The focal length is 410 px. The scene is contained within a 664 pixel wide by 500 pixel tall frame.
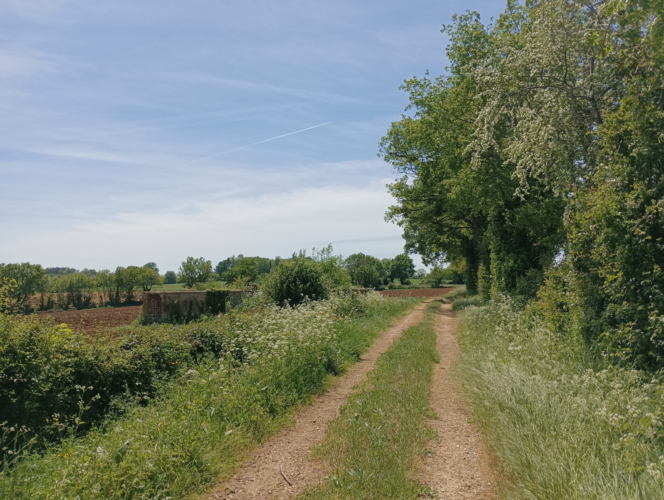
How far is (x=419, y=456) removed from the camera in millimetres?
5660

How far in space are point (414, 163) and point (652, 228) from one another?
22666 millimetres

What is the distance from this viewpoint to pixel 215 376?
8078 mm

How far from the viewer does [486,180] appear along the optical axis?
695 inches

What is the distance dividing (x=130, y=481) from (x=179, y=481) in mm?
570

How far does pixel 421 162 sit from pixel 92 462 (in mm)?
26763

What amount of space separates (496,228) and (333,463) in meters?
17.3

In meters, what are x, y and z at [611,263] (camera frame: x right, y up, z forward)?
(4.72, -0.23, 6.94)

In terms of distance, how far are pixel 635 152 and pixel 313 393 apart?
24.2 ft

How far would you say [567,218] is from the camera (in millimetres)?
9359

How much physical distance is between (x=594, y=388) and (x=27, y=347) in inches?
400

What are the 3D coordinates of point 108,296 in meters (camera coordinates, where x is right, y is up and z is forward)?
(-29.37, -6.06, 53.97)

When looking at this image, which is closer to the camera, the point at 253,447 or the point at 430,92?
the point at 253,447

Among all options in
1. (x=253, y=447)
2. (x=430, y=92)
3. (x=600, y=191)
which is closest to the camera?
(x=253, y=447)

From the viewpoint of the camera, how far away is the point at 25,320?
29.7 ft

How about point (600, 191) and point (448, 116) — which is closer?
point (600, 191)

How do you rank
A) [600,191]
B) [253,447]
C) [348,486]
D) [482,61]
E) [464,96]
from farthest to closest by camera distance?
1. [464,96]
2. [482,61]
3. [600,191]
4. [253,447]
5. [348,486]

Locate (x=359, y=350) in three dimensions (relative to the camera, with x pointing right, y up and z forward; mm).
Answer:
(858, -3102, 12625)

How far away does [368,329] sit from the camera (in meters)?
16.0

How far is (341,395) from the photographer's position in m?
8.72

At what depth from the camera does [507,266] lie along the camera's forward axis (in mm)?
19266

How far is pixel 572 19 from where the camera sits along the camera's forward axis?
9.77m

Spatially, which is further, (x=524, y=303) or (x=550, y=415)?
(x=524, y=303)
